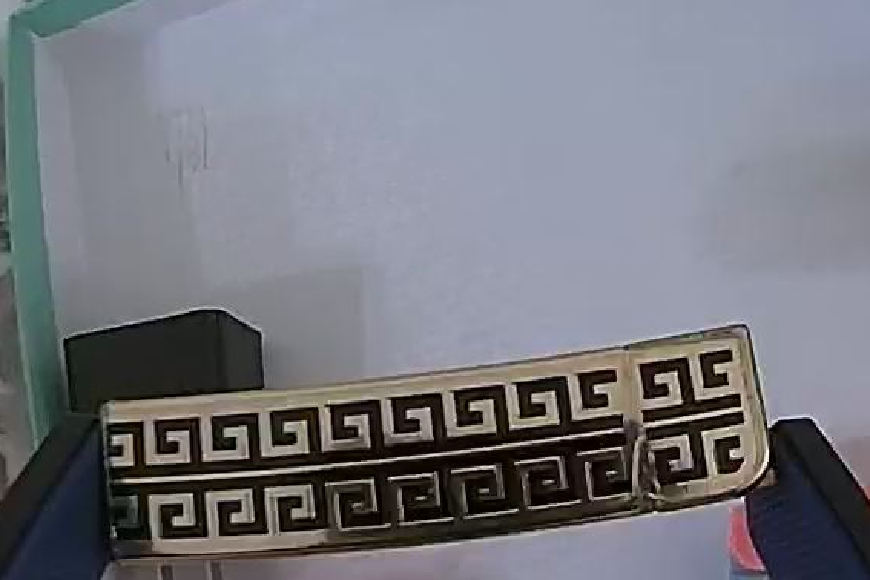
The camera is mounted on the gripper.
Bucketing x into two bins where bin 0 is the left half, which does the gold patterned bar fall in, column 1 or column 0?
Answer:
column 1
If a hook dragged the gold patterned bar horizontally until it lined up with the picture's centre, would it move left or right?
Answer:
left
